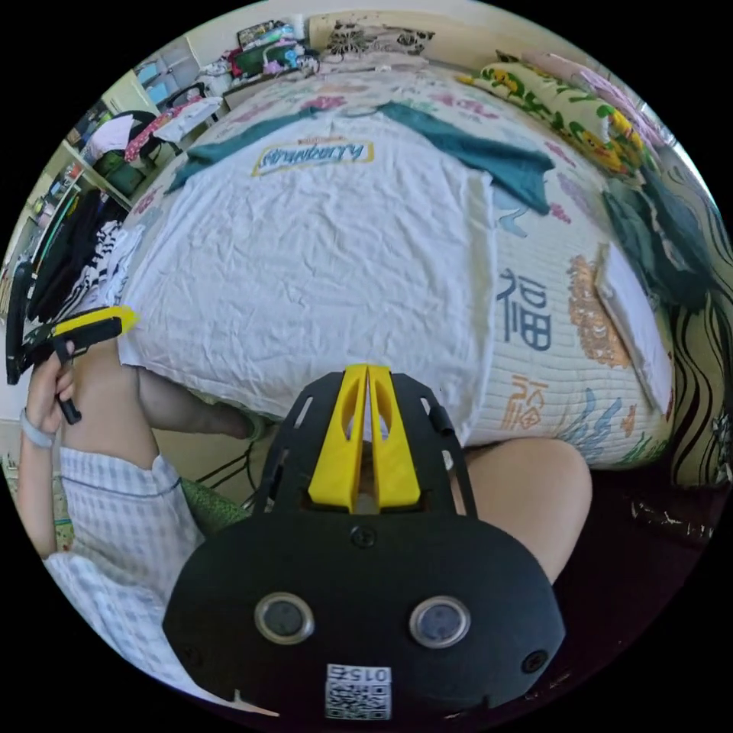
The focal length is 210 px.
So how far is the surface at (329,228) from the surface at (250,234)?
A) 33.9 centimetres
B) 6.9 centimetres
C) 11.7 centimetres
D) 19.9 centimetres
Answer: C
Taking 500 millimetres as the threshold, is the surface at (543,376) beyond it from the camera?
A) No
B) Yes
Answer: A
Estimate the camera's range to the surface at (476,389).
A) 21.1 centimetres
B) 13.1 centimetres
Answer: A
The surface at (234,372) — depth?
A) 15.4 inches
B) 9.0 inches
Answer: B
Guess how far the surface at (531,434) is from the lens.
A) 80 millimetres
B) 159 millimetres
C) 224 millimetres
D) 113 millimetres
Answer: C
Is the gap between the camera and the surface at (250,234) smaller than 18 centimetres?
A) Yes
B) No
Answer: B
